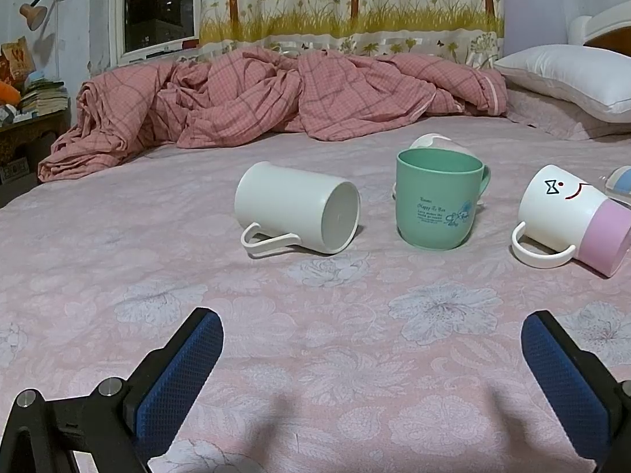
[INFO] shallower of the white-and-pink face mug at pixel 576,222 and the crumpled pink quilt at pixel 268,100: white-and-pink face mug
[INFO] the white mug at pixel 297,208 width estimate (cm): 7.7
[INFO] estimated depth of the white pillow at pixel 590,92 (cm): 76.3
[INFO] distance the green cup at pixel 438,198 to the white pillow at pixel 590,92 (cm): 73.7
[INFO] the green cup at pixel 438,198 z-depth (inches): 13.0
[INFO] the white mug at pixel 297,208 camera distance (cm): 32.5
